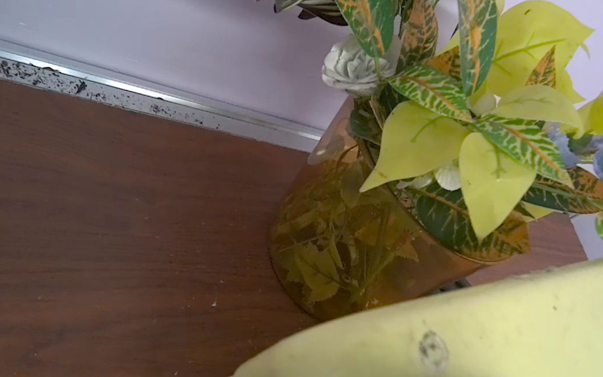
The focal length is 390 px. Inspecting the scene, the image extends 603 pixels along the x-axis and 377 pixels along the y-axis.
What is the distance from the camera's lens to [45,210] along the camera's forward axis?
0.966ft

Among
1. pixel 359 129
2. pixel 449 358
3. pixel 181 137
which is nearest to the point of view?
pixel 449 358

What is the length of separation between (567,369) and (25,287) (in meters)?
0.30

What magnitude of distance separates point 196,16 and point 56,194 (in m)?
0.17

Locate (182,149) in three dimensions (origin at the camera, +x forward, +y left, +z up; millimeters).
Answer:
(375, 108, 31)

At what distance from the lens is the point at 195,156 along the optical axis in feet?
1.24

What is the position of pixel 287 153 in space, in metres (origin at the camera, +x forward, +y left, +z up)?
(0.433, 0.013, 0.033)

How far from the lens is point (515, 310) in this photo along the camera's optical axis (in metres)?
0.11

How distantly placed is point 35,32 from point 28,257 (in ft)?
0.59

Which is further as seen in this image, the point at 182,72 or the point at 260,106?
the point at 260,106

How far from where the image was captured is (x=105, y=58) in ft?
1.23

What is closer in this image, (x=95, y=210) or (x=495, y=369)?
(x=495, y=369)

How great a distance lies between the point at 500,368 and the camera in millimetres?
94

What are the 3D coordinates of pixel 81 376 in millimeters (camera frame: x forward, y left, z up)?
(250, 138, -113)

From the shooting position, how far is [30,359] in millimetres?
244

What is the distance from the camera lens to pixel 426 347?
87 mm

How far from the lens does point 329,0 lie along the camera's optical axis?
0.689 ft

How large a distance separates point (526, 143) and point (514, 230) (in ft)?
0.23

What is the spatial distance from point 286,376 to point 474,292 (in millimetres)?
58

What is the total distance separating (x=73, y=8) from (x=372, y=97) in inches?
10.31

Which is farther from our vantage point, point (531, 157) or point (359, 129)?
point (359, 129)

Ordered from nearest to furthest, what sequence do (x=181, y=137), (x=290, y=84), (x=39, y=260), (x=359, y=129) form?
1. (x=359, y=129)
2. (x=39, y=260)
3. (x=181, y=137)
4. (x=290, y=84)

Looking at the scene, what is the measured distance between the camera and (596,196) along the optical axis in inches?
8.27
